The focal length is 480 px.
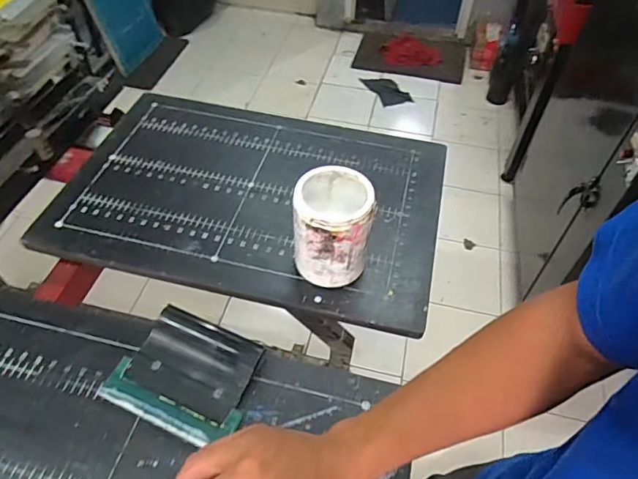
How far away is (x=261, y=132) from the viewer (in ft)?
2.96

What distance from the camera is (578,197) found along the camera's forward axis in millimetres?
1207

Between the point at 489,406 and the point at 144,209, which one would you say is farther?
the point at 144,209

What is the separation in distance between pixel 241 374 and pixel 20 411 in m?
0.25

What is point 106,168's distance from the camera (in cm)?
82.8

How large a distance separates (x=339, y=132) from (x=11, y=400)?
25.71 inches

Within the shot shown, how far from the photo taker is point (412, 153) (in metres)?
0.88

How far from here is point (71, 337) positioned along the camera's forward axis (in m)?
0.61

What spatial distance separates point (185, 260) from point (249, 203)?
0.478 ft

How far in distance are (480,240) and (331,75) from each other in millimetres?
1400

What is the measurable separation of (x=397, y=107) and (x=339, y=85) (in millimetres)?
354

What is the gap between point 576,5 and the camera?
156.5 cm

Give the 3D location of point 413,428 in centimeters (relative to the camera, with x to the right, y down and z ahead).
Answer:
(7.5, 14.9, 38.0)

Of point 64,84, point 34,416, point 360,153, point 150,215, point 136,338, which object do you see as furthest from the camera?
point 64,84

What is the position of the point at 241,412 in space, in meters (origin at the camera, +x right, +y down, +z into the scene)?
(-0.088, 0.196, 0.546)

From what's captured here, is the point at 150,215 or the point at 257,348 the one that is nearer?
the point at 257,348

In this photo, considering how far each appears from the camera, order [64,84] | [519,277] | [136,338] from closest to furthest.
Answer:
[136,338]
[64,84]
[519,277]

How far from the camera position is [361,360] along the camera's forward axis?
153.4 centimetres

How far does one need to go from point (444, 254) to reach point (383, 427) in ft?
5.20

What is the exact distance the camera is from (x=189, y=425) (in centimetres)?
53.6

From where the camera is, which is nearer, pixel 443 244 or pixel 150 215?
pixel 150 215

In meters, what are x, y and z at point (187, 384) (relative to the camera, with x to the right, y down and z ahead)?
(-0.154, 0.170, 0.565)

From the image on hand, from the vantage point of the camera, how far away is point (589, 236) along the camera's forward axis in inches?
48.47
